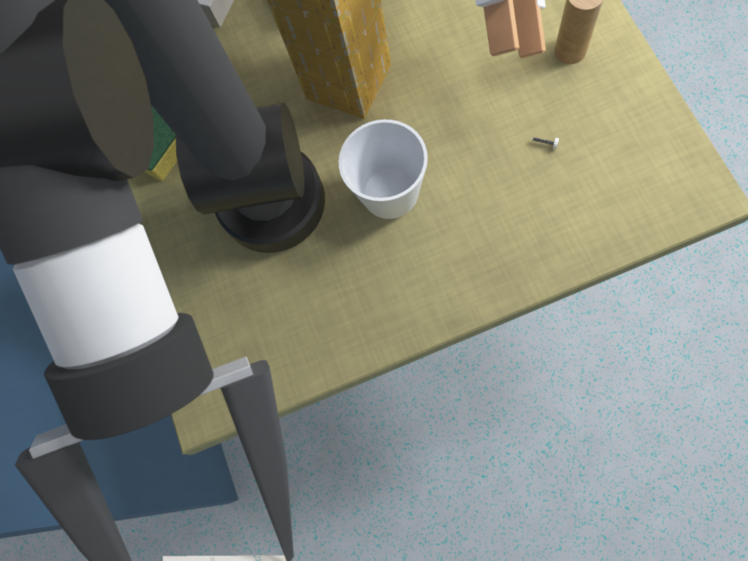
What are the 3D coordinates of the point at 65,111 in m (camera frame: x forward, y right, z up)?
(0.274, -0.129, 0.070)

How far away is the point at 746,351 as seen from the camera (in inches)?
48.47

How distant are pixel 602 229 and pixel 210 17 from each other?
1.649 ft

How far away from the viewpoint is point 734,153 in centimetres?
134.0

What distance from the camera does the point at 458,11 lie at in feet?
2.452

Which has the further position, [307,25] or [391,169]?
[391,169]

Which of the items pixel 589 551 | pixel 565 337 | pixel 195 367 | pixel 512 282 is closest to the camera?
pixel 195 367

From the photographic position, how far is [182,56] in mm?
415

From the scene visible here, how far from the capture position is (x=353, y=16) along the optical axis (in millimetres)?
588

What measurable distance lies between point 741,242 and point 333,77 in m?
0.993

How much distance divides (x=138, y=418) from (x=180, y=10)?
0.239 meters

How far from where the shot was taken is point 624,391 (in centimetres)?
123.7

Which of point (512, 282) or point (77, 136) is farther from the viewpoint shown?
point (512, 282)

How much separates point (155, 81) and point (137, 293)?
0.173 m

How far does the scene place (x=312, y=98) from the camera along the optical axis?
0.729 metres

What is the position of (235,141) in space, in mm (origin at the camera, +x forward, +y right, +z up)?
(520, -109, 110)

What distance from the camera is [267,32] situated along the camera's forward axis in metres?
0.770
